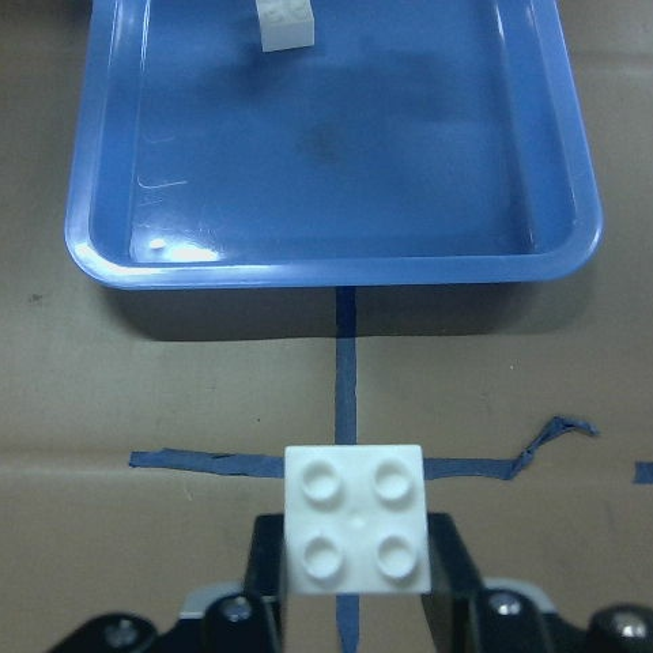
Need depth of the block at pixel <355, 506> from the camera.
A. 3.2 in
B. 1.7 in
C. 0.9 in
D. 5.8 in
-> D
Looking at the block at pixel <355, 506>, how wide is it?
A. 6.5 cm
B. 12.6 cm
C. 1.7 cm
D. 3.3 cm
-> D
